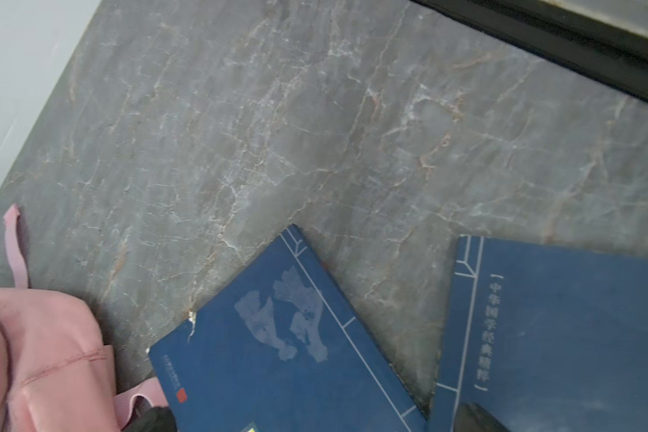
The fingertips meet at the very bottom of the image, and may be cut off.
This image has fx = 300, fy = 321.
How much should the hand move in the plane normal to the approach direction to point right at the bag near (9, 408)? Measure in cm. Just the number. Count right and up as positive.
(-19.7, -8.8)

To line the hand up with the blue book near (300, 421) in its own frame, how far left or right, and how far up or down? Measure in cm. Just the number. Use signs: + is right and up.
(-0.5, -6.6)

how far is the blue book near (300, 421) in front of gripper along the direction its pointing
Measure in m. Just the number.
0.046

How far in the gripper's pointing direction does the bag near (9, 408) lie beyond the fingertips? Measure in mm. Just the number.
71

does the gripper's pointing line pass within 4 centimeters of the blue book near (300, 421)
no

